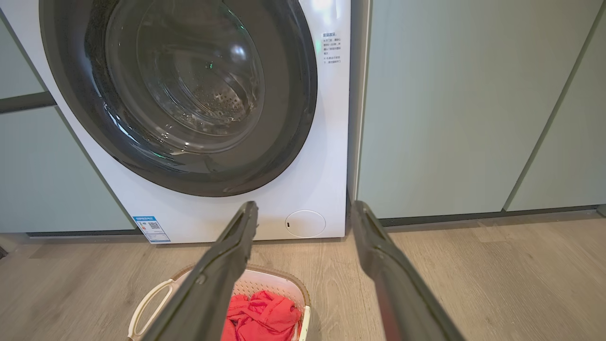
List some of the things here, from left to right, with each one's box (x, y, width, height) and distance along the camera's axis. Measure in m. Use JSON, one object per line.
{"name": "white washing machine", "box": [0, 0, 350, 243], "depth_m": 0.492}
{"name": "laundry basket", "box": [128, 265, 183, 76], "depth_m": 0.487}
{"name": "red cloth", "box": [221, 290, 80, 51], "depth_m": 0.448}
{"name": "light green cabinet", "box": [357, 0, 245, 218], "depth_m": 0.460}

